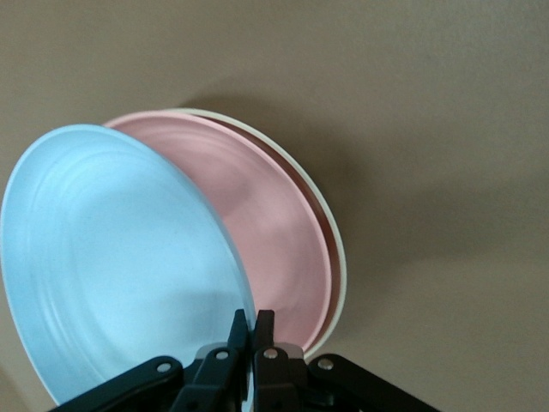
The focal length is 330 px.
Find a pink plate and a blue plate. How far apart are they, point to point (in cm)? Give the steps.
Pink plate: pixel (268, 215), depth ~ 21.2 cm
Blue plate: pixel (123, 269), depth ~ 20.9 cm
Gap across the image ~ 9.8 cm
Depth gap = 21.2 - 20.9 = 0.3 cm
Total distance = sqrt(gap across the image**2 + depth gap**2) = sqrt(9.8**2 + 0.3**2) = 9.8 cm
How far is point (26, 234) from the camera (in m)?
0.213
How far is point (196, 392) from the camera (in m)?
0.090
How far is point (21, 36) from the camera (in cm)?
25.3
